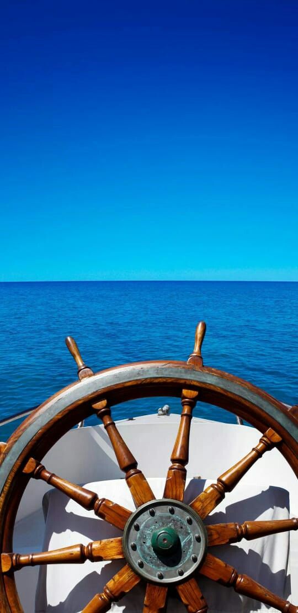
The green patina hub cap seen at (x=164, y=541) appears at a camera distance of 1.60 metres.
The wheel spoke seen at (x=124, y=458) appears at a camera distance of 1.72 metres.
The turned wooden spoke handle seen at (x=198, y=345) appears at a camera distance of 1.86 metres.
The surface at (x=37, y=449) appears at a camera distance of 1.71 metres.
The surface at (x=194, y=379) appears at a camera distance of 1.72 metres.
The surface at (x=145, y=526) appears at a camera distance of 1.64 metres.
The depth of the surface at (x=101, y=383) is 1.72 metres.
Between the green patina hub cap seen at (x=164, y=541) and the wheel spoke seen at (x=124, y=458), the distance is 0.22 metres.
